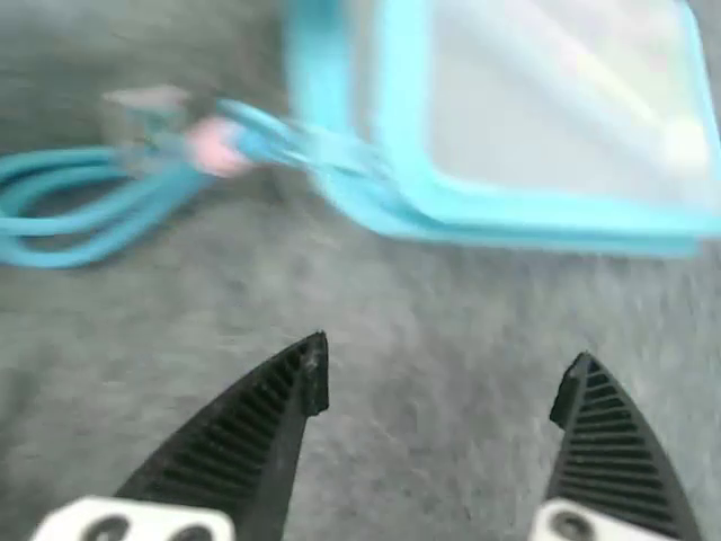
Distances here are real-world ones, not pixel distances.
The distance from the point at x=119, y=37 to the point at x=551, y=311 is 0.23 meters.
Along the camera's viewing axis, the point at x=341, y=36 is 0.22 meters out.
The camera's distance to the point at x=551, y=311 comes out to 0.26 meters.
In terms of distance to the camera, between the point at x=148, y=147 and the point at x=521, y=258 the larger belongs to the point at x=521, y=258.
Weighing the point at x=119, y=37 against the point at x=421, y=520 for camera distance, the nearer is the point at x=119, y=37.
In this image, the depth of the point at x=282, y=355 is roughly 0.12 meters.
